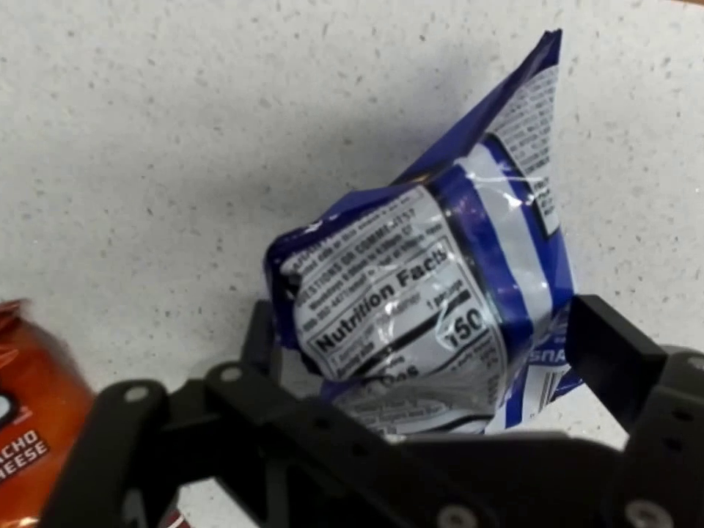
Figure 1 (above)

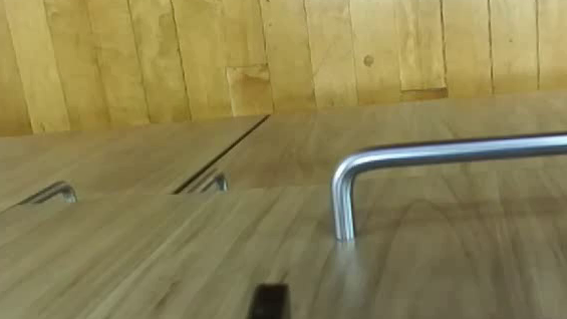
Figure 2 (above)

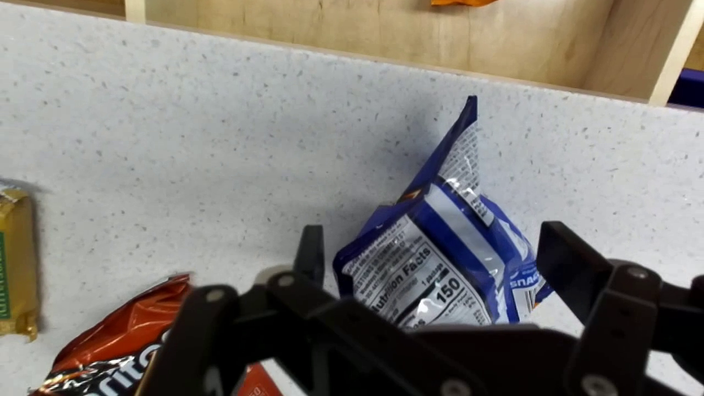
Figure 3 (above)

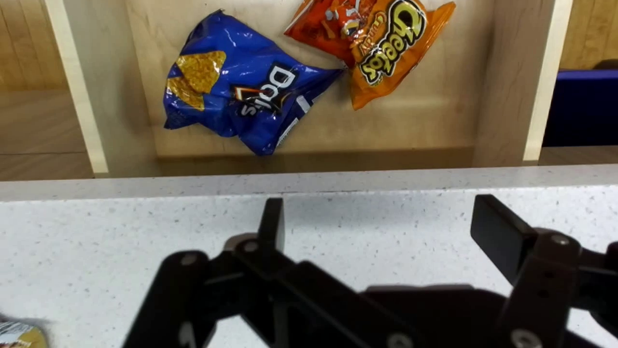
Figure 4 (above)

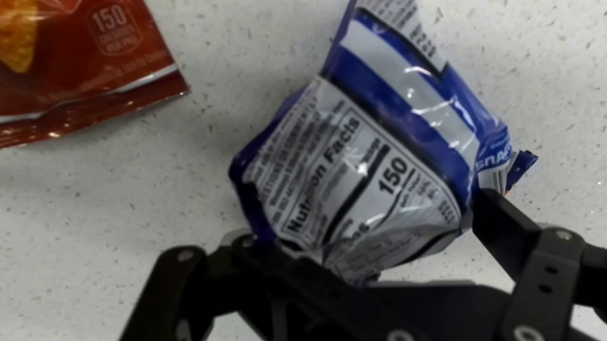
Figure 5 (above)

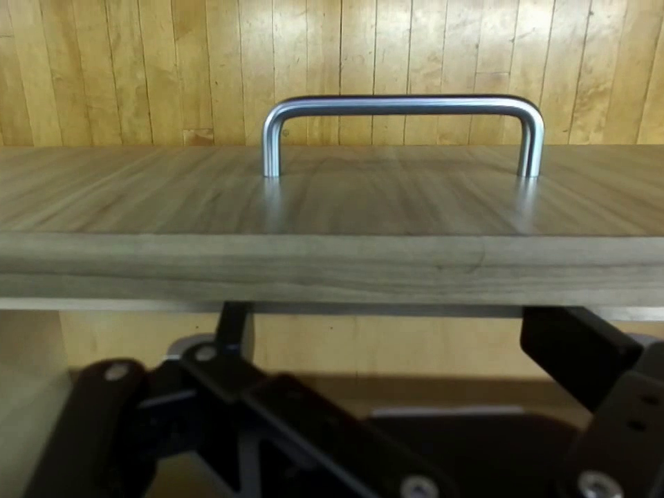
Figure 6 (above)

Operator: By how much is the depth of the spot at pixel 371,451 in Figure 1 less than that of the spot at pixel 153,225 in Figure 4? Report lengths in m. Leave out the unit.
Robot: 0.157
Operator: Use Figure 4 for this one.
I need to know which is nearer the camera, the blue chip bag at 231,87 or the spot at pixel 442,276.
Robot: spot at pixel 442,276
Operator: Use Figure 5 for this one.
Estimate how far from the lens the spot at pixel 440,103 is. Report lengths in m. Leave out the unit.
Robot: 0.119
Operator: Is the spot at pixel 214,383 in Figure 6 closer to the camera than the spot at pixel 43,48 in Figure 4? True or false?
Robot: True.
